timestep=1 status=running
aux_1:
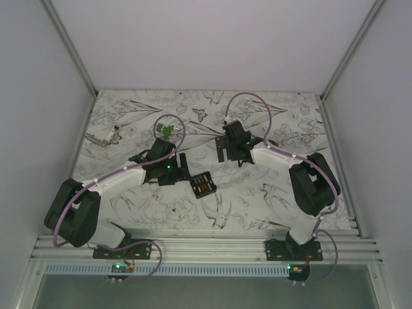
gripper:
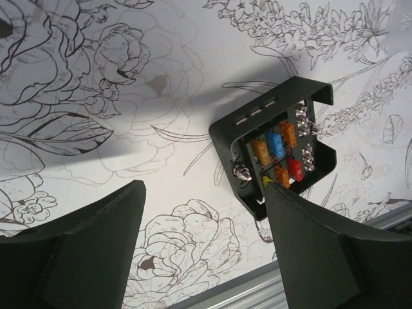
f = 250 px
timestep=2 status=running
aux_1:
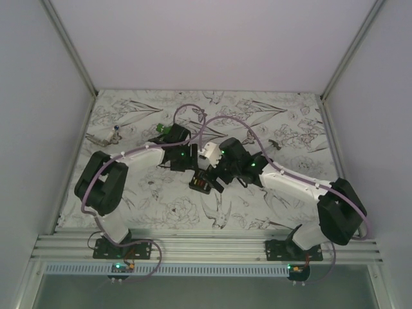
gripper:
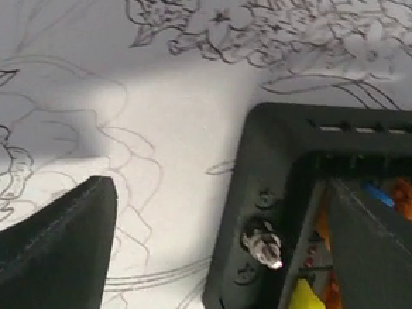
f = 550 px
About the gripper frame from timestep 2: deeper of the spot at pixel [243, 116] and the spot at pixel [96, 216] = The spot at pixel [243, 116].
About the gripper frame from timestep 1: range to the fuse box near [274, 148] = 179 millimeters.
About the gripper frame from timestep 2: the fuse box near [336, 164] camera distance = 153 millimeters.
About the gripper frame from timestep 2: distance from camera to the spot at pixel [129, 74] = 152 millimeters.
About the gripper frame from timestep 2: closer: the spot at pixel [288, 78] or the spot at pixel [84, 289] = The spot at pixel [84, 289].
